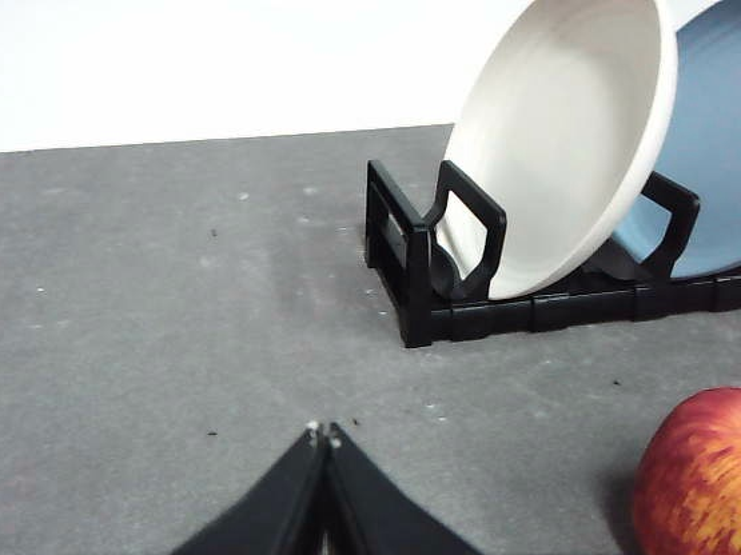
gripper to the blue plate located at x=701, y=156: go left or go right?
Right
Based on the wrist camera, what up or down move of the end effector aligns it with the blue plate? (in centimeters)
Up by 3.1 cm
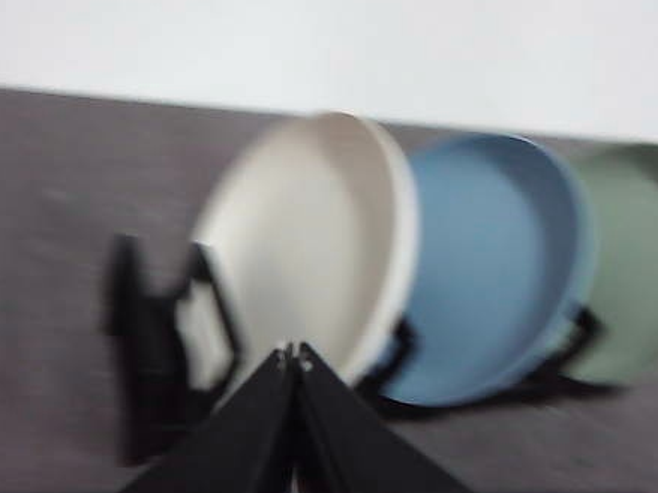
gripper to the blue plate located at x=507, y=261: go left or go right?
Right
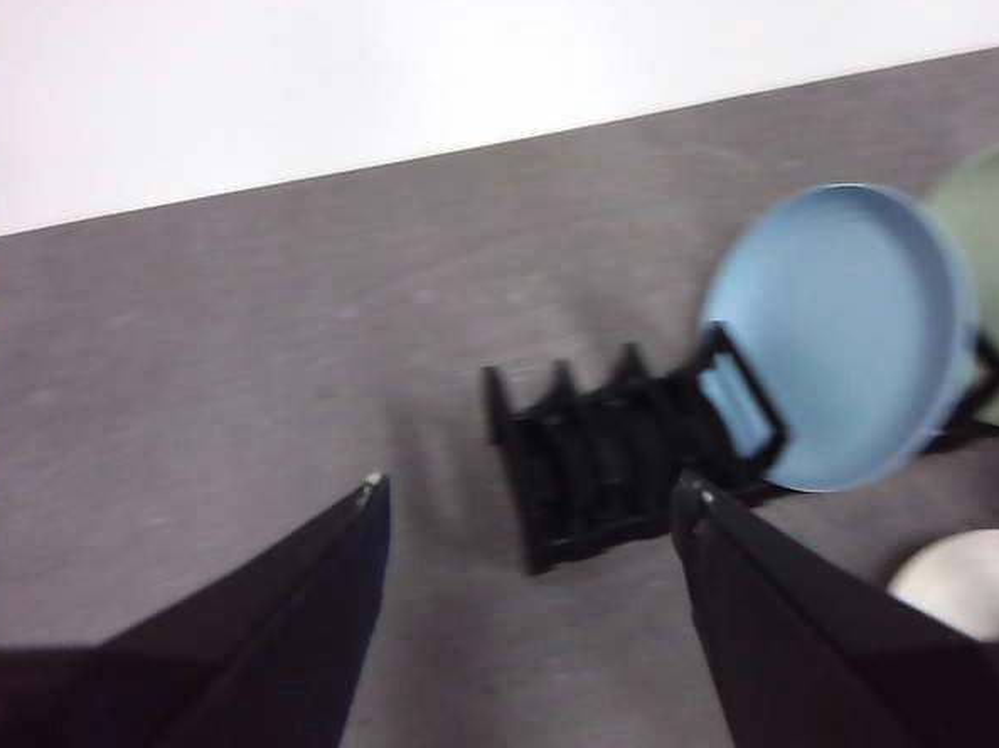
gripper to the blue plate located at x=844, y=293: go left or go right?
Right
